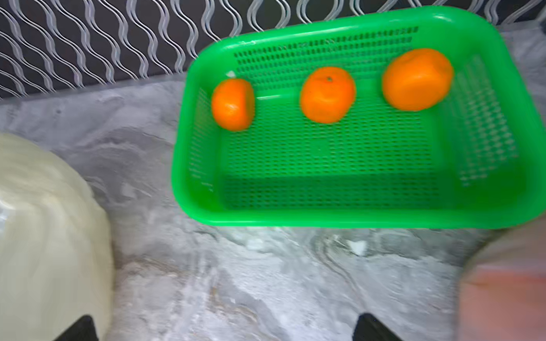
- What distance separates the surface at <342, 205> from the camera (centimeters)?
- 37.4 centimeters
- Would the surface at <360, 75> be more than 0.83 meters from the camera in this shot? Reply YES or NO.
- NO
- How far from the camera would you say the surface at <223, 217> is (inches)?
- 10.8 inches
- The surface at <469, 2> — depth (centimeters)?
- 49.0 centimeters
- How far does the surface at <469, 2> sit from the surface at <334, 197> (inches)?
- 15.0 inches
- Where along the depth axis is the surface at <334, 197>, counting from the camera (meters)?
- 0.380 meters
